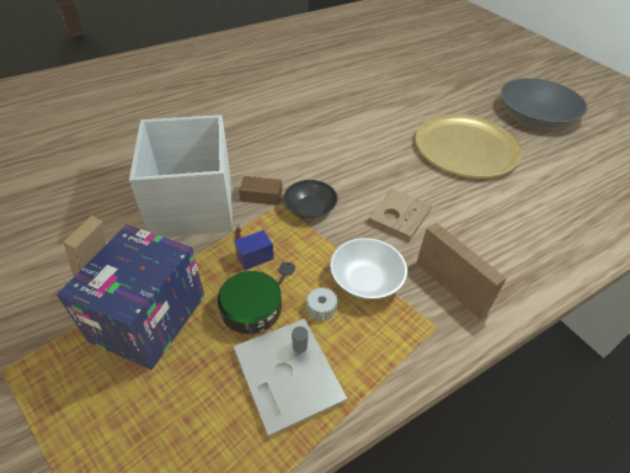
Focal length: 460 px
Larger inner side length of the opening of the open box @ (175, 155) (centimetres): 13.9
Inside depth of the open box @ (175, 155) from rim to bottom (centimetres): 11.4
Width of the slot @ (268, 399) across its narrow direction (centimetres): 1.2
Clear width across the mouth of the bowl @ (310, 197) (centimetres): 8.6
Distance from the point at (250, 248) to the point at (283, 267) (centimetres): 5.8
